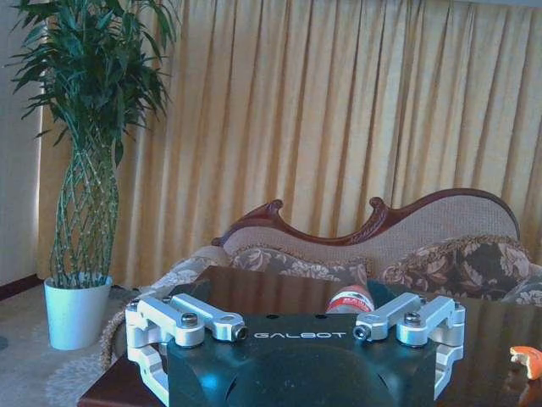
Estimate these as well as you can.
Which lies at a shorter distance from the camera: the spot at (165, 277) or the spot at (342, 187)? Reply in plain English.
Answer: The closer one is the spot at (165, 277).
Guess how far the spot at (47, 108) is from the lens. Report lengths in meters. Reply in plain English.
Answer: The depth is 2.42 m.
What distance separates the spot at (367, 198) from the camera? Report lengths in meters. Reply in plain English.
Answer: About 2.32 m from the camera.
How far are the spot at (330, 186) and the spot at (28, 367) from each other? Report lengths in meters. Reply in plain English.
Answer: Approximately 2.01 m.
At what distance from the camera does the spot at (355, 119) appear? Report lengths in meters. Reply in plain English.
Answer: Around 2.34 m.
The spot at (330, 186): less than 1 m from camera? Answer yes or no.
Answer: no
